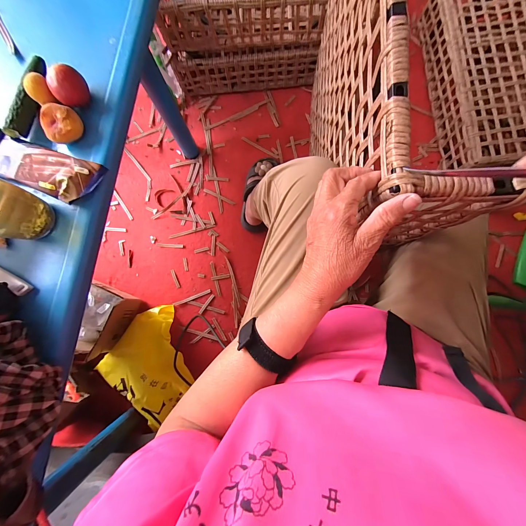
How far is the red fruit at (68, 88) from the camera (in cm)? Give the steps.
Edge pixels: (52, 65), (83, 107)
Real span: about 8.2 cm
Span in the image = sqrt((83 - 52)^2 + (107 - 65)^2) = 52 px
Focal length: about 240 px
Distance from the camera = focal length * real span / span in the image = 240 * 8.2 / 52 = 37.8 cm
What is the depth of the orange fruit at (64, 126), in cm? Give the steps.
Edge pixels: (39, 124), (83, 124)
Real span: about 6.7 cm
Span in the image = 83 - 39 = 44 px
Distance from the camera = focal length * real span / span in the image = 240 * 6.7 / 44 = 36.5 cm
